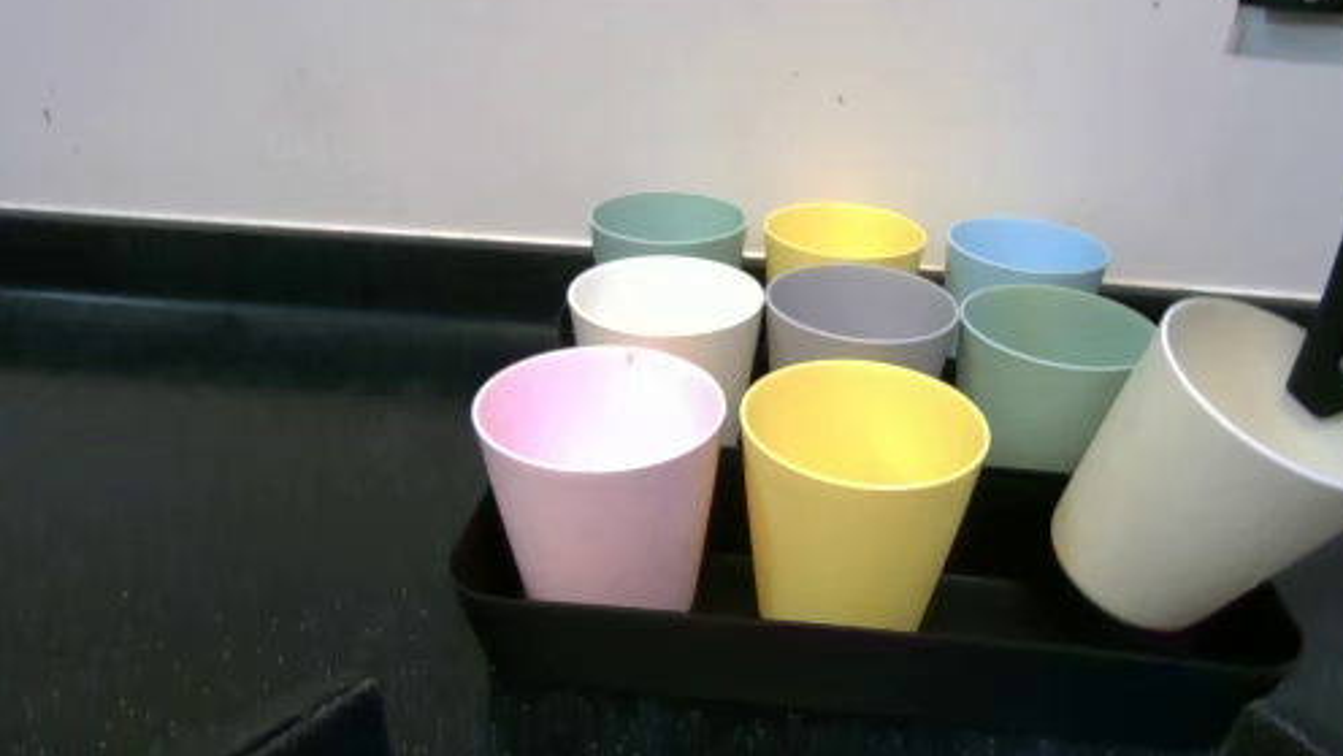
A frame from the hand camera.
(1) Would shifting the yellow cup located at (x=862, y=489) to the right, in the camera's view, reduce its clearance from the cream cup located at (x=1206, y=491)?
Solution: yes
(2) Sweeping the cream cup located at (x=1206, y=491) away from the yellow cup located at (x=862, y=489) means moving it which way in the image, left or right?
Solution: right
